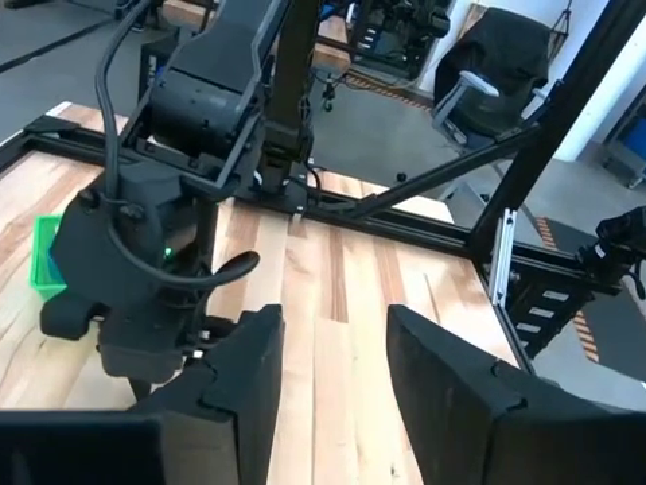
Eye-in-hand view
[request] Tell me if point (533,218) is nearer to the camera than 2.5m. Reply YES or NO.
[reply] NO.
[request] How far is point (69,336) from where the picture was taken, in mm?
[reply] Approx. 323mm.
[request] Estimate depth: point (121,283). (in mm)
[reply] Approx. 236mm.
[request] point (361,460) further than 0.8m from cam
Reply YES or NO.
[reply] NO.
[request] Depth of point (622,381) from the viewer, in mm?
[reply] Approx. 2026mm.
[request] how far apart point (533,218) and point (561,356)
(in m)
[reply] Approx. 1.373m.
